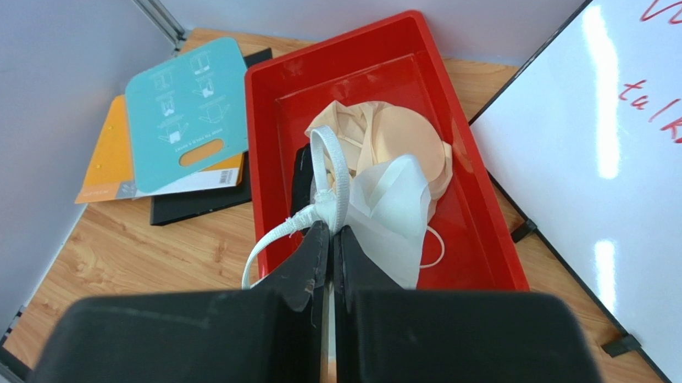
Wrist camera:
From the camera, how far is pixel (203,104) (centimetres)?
65.8

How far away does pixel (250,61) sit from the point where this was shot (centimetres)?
69.1

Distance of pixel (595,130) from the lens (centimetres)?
37.2

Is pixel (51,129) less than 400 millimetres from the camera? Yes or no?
No

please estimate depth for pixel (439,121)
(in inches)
21.1

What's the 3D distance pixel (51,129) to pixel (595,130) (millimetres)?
845

